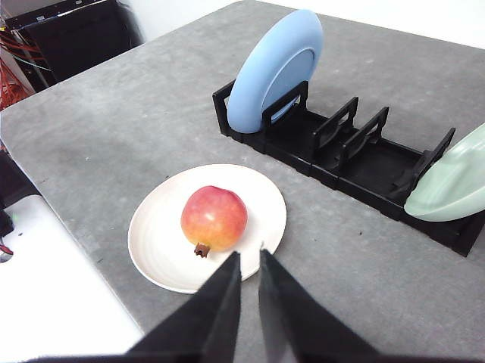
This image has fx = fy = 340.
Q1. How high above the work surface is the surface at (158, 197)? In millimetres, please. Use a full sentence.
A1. Relative to the work surface, the height of the surface at (158, 197) is 22 mm.

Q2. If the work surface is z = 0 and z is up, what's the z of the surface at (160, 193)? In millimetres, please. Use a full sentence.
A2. Relative to the work surface, the height of the surface at (160, 193) is 22 mm.

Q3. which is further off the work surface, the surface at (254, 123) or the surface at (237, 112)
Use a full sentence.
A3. The one that's higher is the surface at (237, 112).

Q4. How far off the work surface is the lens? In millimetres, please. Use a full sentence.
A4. The camera is 361 mm above the work surface.

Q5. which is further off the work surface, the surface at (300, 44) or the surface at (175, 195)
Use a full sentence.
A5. The one that's higher is the surface at (300, 44).

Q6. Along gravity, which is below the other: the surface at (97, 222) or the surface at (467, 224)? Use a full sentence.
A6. Of the surface at (97, 222) and the surface at (467, 224), the surface at (97, 222) is lower.

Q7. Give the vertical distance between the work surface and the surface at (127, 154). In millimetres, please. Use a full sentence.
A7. Relative to the work surface, the height of the surface at (127, 154) is 0 mm.

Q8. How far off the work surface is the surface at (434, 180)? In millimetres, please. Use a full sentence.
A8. The surface at (434, 180) is 28 mm above the work surface.

